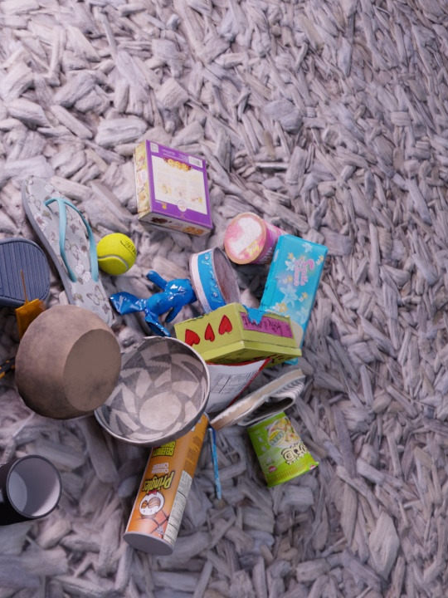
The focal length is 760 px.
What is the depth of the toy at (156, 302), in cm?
125.7
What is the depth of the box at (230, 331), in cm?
125.6
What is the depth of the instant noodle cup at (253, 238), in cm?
144.6
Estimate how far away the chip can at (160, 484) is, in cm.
114.0
